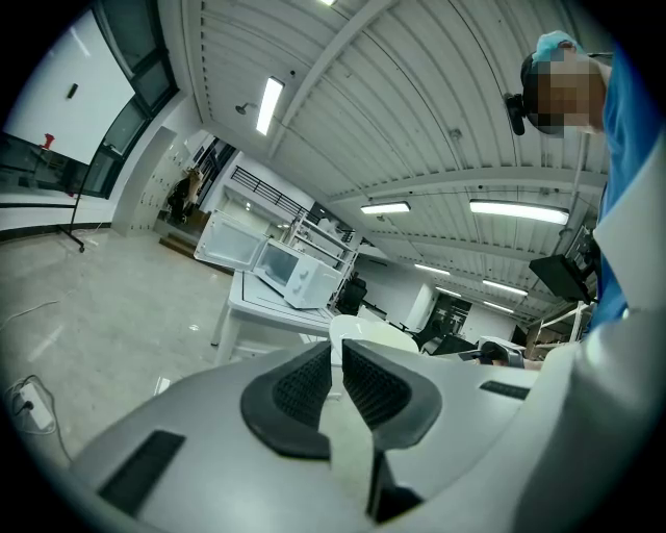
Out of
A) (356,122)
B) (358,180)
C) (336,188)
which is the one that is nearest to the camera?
(356,122)

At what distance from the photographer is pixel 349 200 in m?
3.57

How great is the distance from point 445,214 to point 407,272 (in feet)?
8.91

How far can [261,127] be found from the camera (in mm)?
1878

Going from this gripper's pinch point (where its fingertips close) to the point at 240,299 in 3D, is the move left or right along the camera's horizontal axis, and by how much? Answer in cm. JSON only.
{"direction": "left", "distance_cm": 35.2}

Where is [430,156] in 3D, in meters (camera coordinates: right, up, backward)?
(1.258, 1.431, -1.648)

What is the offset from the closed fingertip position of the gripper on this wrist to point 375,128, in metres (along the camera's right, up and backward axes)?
(0.520, 1.838, -1.536)

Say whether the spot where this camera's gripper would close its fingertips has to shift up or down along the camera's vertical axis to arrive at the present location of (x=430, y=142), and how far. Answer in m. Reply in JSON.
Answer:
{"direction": "up", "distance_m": 1.543}

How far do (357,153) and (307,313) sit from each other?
2614 mm

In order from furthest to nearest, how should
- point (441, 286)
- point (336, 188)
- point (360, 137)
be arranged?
point (441, 286) > point (336, 188) > point (360, 137)

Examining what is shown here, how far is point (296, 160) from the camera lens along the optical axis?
10.429 feet

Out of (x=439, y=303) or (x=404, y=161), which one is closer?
(x=404, y=161)

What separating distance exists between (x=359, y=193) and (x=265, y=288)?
3.10 m

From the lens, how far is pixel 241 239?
30.56 inches

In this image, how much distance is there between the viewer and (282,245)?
0.86m

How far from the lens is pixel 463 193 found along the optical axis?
1.86 metres

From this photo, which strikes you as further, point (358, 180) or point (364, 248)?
point (364, 248)

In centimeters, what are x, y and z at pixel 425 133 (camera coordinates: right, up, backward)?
(105.8, 154.0, -137.6)

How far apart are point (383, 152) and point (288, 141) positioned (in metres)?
1.87

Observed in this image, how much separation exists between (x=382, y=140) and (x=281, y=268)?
218.0cm

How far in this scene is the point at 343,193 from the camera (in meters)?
3.74

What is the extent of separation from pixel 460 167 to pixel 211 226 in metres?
2.55

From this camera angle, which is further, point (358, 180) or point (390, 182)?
point (358, 180)

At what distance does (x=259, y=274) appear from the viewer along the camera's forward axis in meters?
0.89

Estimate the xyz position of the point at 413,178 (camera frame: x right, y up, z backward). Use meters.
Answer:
(1.238, 1.361, -2.144)

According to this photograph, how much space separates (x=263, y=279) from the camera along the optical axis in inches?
34.08

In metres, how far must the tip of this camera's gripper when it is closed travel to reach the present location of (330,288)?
0.81
